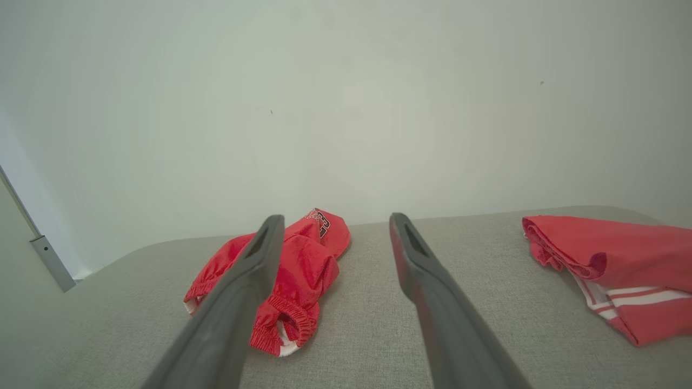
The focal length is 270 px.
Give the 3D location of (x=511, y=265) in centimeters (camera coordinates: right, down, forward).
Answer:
(19.7, 6.0, 31.1)

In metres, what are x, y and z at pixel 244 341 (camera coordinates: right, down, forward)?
(-0.027, 0.034, 0.071)

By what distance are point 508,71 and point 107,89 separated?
38.44 inches

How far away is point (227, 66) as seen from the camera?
604mm

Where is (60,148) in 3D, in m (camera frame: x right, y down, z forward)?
(-0.918, -0.210, 0.811)

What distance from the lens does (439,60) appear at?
51.2cm

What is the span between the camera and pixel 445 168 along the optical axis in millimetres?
584

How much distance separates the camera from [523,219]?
35.1cm

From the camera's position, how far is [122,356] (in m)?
0.297

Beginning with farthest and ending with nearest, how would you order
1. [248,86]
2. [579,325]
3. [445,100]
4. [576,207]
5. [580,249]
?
[248,86] → [445,100] → [576,207] → [580,249] → [579,325]

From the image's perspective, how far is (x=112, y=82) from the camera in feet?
2.235

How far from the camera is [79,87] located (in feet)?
2.327

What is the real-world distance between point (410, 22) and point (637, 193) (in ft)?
1.898

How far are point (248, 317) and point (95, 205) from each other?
44.67 inches

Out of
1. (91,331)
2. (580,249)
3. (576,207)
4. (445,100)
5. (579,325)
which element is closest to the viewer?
(579,325)

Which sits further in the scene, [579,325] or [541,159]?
[541,159]

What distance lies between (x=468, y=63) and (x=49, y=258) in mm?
1414

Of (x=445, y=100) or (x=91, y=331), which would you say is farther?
(x=445, y=100)

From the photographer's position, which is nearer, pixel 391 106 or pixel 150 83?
pixel 391 106

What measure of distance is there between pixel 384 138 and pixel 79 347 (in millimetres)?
611

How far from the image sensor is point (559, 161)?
529 millimetres

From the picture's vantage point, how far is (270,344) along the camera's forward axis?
242mm

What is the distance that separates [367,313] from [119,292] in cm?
43.0
